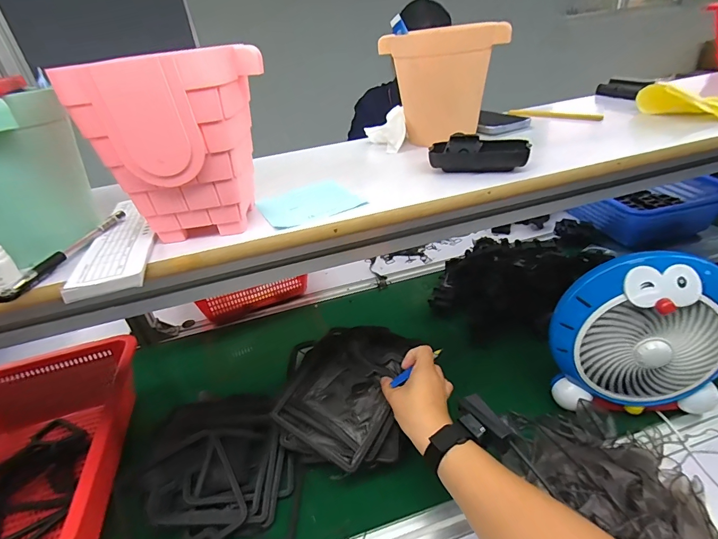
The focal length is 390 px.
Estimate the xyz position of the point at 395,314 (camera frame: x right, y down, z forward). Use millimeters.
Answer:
(85, 106, 908)

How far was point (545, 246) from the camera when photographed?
3.016ft

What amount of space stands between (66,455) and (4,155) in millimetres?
520

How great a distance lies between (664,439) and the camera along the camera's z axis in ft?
1.780

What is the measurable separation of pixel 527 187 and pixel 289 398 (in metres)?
0.434

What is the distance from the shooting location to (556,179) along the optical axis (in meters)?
0.436

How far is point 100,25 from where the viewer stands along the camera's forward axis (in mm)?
1175

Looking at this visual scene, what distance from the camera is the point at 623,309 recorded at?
1.673 ft

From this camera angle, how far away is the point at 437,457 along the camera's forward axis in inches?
17.27

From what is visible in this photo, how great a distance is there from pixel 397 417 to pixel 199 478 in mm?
289

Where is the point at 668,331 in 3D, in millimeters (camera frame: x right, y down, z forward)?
(401, 81, 506)

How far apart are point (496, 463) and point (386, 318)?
0.513 metres

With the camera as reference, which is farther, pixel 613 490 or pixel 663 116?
pixel 663 116

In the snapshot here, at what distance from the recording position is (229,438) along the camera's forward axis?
585 mm

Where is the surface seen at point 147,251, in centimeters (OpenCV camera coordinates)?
(-19.5, -1.7, 36.3)

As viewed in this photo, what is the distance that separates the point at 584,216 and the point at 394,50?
72.4cm

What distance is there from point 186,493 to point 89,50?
130.3 centimetres

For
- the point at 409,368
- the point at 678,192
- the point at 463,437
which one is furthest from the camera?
the point at 678,192

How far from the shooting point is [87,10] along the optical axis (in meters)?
1.139

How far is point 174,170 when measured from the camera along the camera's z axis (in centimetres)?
33.2

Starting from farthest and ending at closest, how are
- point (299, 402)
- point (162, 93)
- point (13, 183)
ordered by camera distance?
point (299, 402), point (13, 183), point (162, 93)

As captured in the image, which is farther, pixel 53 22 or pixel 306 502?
pixel 53 22
